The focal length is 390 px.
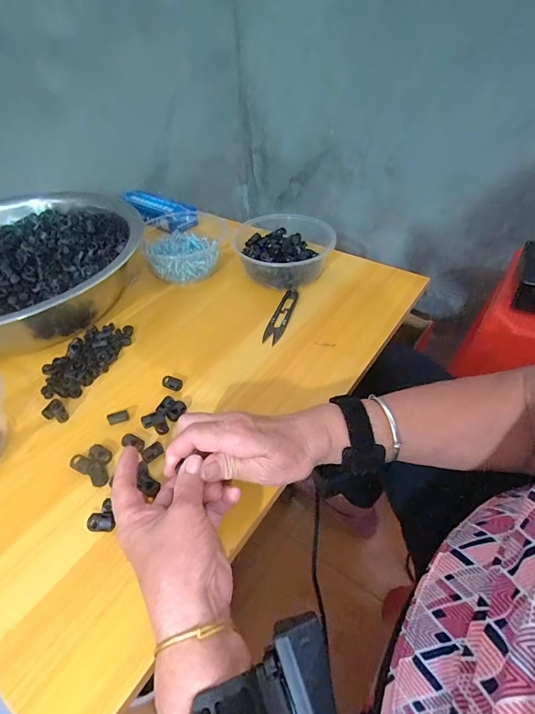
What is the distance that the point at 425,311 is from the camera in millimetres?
1036

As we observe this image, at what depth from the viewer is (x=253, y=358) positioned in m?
0.458

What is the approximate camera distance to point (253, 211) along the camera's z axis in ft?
3.862

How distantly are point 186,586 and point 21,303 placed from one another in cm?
45.6

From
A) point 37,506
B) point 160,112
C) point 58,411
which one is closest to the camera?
point 37,506

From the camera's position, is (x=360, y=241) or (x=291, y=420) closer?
(x=291, y=420)

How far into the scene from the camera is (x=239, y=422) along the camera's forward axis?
0.995ft

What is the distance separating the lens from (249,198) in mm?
1139

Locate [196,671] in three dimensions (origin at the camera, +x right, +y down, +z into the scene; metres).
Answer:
(-0.037, 0.166, 0.208)

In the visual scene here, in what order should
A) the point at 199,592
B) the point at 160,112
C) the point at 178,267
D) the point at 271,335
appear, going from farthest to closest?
1. the point at 160,112
2. the point at 178,267
3. the point at 271,335
4. the point at 199,592

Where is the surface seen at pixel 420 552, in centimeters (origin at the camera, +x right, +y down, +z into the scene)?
(18.4, 23.5, 47.4)

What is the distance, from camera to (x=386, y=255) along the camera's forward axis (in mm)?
1100

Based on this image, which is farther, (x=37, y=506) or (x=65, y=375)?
(x=65, y=375)

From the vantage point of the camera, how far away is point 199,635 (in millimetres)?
217

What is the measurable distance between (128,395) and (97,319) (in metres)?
0.130

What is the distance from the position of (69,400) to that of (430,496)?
429 mm

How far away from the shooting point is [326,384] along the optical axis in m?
0.431

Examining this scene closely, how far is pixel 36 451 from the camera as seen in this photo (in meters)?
0.375

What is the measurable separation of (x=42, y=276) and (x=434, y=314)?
89.9cm

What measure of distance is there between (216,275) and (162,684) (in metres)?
0.466

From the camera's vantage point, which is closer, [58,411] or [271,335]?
[58,411]

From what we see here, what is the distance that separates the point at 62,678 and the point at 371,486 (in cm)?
36.3

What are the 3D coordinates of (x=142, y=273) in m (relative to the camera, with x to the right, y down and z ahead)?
(-0.187, -0.124, 0.586)
